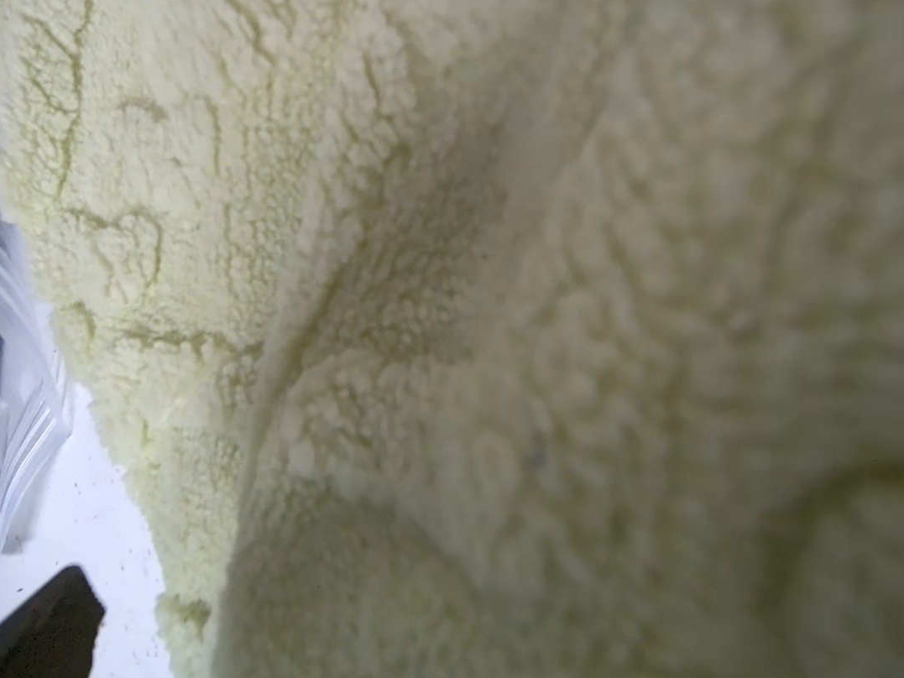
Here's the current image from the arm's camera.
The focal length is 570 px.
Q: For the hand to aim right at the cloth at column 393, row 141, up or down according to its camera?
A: It has to go up to point at the cloth at column 393, row 141.
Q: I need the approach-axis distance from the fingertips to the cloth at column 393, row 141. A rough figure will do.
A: 2 cm or so.
